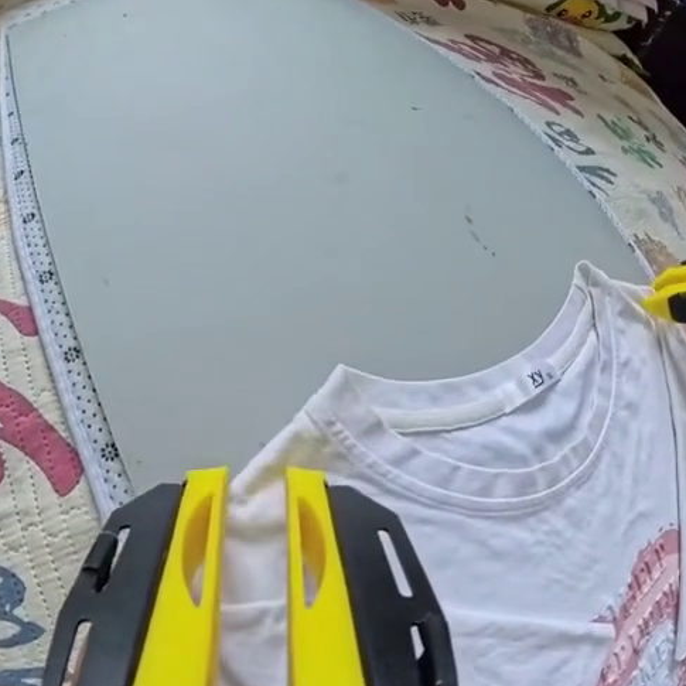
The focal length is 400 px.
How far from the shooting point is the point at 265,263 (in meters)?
0.266

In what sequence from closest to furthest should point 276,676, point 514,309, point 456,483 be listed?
1. point 276,676
2. point 456,483
3. point 514,309

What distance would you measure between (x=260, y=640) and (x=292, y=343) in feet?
0.568

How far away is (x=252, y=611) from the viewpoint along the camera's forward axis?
17.1 cm

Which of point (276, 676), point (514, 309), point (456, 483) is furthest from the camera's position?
point (514, 309)

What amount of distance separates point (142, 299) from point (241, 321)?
0.067 m

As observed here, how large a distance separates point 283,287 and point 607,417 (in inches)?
10.30

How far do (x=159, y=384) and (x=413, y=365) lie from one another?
15.6cm

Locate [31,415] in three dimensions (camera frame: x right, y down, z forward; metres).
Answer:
(-0.197, 0.034, 0.200)

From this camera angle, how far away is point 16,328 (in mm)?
221

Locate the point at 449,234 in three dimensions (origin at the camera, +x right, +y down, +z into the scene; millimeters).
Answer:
(84, -87, 317)

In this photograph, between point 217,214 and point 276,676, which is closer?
point 276,676

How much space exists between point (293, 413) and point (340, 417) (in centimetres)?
2.7

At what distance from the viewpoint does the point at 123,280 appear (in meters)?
0.240

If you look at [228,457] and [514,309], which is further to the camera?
[514,309]

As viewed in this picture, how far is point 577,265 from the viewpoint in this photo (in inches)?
13.70

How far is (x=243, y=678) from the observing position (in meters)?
0.153

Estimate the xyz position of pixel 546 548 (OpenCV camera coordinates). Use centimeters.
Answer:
(14.1, 12.1, 22.5)

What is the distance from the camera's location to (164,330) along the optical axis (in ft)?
0.754

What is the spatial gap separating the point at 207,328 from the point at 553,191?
1.240 feet

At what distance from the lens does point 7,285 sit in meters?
0.234

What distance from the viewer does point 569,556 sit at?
0.742ft

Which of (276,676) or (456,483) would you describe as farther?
(456,483)
